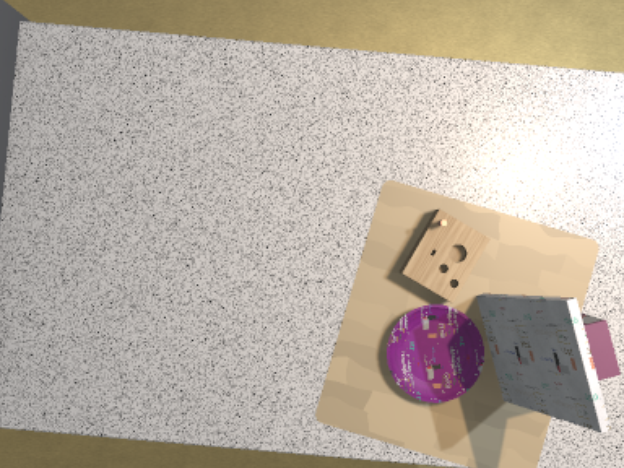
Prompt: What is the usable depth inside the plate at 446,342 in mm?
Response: approximately 13 mm

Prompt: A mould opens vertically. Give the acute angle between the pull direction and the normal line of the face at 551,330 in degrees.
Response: approximately 76 deg

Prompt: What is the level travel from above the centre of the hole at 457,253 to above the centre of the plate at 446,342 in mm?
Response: approximately 138 mm

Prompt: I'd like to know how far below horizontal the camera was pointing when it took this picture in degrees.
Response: approximately 89 deg

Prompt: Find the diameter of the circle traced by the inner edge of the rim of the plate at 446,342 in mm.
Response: approximately 124 mm

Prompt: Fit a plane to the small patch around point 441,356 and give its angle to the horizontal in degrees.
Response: approximately 0 deg

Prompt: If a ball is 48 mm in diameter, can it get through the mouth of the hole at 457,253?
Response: no

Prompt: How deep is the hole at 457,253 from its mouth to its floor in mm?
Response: approximately 14 mm

